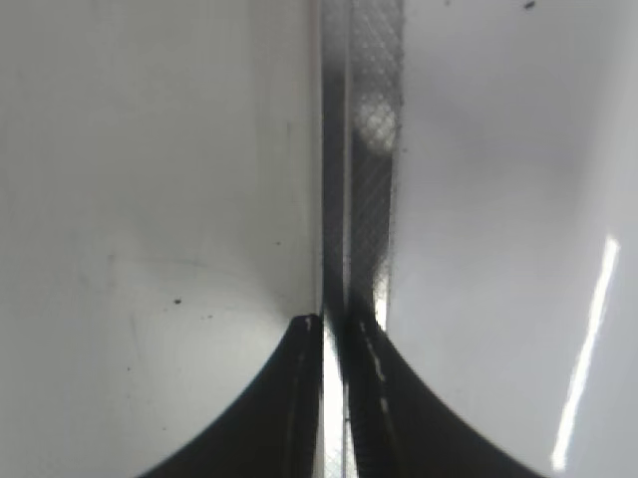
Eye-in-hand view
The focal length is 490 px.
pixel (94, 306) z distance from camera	0.118 metres
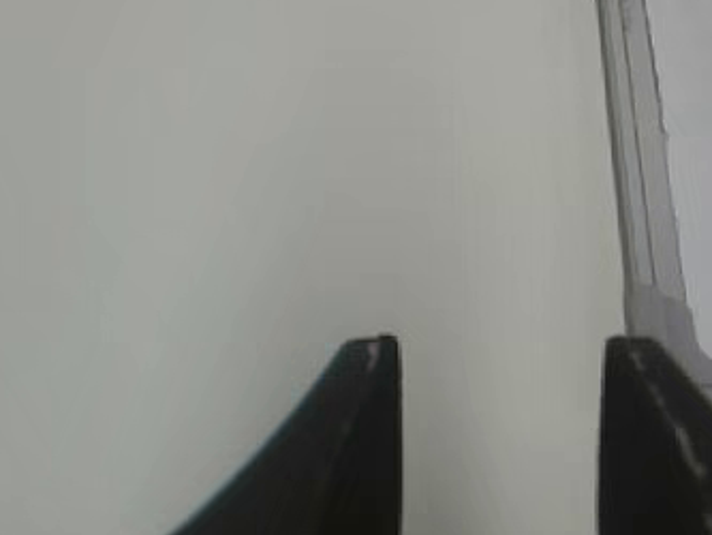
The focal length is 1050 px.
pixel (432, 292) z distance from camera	0.389 metres
